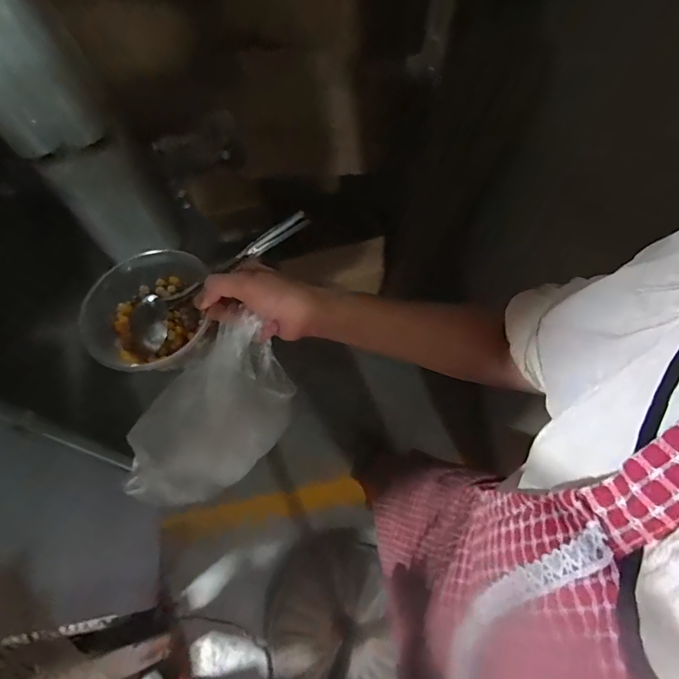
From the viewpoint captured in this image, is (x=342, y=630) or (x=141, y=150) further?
(x=141, y=150)

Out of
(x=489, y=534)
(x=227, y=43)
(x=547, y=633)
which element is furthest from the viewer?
(x=227, y=43)

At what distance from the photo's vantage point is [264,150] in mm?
1473

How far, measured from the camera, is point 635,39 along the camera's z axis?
0.315m

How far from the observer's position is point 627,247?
0.595 metres

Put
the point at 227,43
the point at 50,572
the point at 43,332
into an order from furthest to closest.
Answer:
the point at 43,332 → the point at 227,43 → the point at 50,572

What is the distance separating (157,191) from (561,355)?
166.7 centimetres

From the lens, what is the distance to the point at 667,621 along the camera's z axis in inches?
6.33

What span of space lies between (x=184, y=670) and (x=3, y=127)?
1.567 m

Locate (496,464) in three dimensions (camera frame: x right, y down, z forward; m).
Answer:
(0.455, 0.364, 1.253)

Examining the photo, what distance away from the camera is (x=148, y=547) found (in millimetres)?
1090

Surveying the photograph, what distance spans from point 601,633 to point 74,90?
5.480ft

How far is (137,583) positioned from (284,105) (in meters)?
1.404

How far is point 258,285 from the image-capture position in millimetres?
409

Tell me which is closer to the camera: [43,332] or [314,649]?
[314,649]

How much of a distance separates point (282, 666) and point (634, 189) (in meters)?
1.269

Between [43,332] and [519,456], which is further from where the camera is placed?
[43,332]

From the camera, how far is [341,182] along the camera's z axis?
1.485 meters

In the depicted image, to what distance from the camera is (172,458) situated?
47.5cm

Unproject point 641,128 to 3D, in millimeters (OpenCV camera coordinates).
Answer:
(299, -210, 422)

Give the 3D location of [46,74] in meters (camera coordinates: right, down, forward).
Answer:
(-0.844, -0.765, 1.211)

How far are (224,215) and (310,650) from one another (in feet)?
4.874

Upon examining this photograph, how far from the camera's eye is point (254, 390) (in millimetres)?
449
